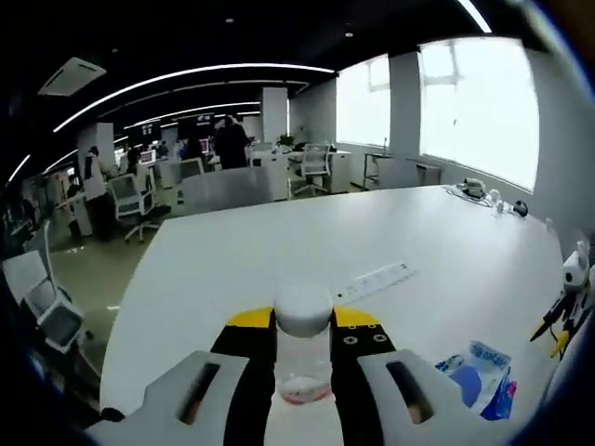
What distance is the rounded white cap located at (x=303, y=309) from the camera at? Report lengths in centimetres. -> about 9.8 centimetres
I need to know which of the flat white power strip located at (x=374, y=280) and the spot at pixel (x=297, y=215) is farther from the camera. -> the spot at pixel (x=297, y=215)
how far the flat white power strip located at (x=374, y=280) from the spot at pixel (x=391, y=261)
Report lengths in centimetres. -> about 9.4 centimetres
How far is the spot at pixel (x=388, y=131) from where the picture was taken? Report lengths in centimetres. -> about 283.2 centimetres
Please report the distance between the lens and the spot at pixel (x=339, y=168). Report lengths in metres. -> about 3.304 metres
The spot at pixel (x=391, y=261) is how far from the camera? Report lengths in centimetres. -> about 46.1 centimetres
